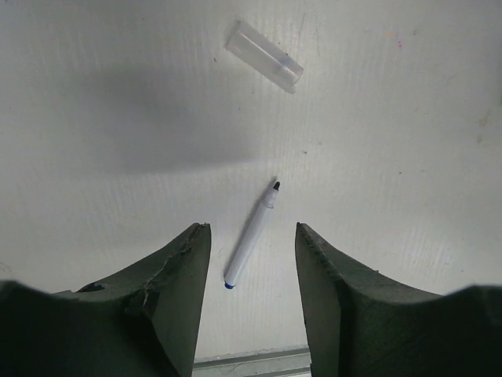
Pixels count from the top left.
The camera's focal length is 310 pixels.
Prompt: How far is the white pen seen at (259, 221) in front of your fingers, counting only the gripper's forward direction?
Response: 35 mm

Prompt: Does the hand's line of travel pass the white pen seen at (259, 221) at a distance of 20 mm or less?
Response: no

